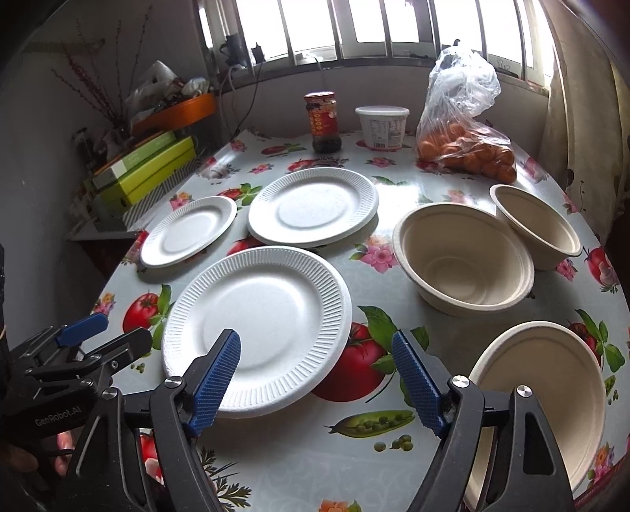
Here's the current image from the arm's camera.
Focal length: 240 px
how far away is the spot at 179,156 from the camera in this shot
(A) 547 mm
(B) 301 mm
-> A
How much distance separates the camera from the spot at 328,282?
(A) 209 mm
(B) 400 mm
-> A
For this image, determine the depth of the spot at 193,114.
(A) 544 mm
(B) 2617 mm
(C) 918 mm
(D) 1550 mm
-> A
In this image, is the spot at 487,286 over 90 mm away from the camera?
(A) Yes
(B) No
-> A
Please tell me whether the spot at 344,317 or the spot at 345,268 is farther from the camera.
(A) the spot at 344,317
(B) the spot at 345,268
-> B
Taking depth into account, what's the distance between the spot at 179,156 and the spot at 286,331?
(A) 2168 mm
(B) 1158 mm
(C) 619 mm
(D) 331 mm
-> C
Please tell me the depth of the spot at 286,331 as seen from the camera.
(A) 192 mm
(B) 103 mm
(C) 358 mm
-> A
